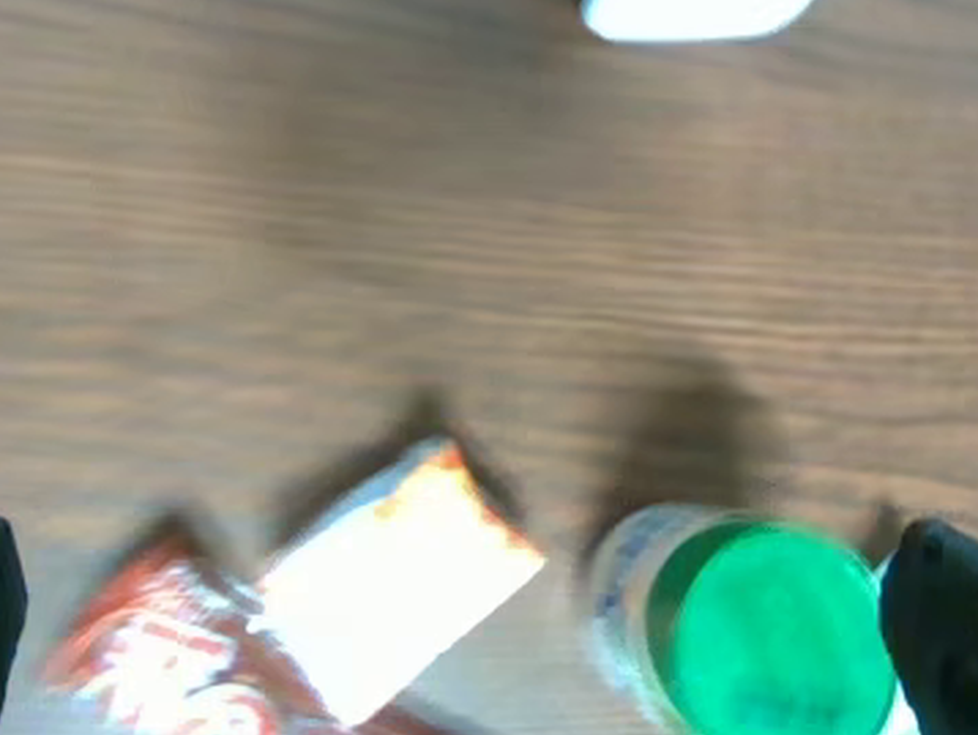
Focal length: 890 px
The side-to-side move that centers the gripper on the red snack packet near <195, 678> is 0.073 m left.
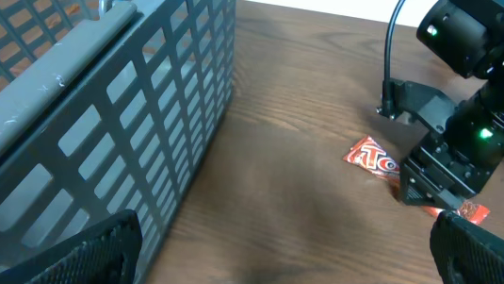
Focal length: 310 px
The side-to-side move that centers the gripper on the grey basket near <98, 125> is 0.093 m left.
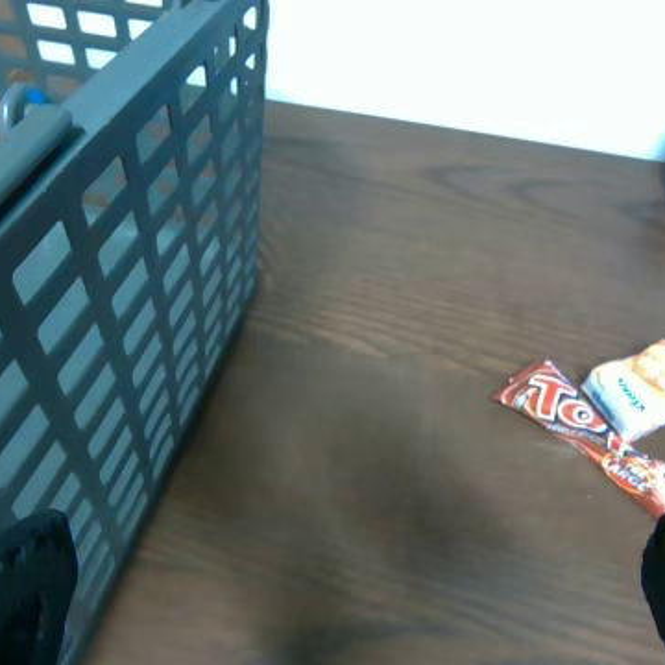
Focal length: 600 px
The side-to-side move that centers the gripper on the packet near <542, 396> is 0.128 m right.
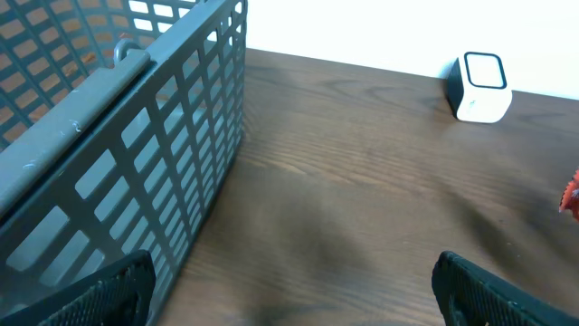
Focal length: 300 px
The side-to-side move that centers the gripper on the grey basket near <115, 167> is 0.094 m left.
